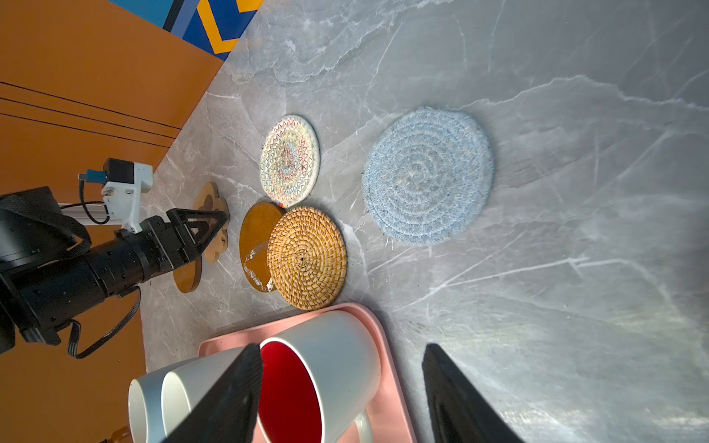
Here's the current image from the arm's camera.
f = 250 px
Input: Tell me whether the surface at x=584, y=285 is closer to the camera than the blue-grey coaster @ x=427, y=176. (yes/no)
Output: Yes.
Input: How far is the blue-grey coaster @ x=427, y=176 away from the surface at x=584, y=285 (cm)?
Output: 12 centimeters.
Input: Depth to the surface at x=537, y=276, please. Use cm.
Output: 16 centimeters.
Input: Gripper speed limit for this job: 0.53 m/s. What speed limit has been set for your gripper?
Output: 0.53 m/s
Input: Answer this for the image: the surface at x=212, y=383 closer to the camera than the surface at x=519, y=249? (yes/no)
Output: No.
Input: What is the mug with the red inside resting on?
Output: The mug with the red inside is resting on a pink tray.
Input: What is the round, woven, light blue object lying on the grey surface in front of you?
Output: A woven coaster
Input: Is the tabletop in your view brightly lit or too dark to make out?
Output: Brightly lit
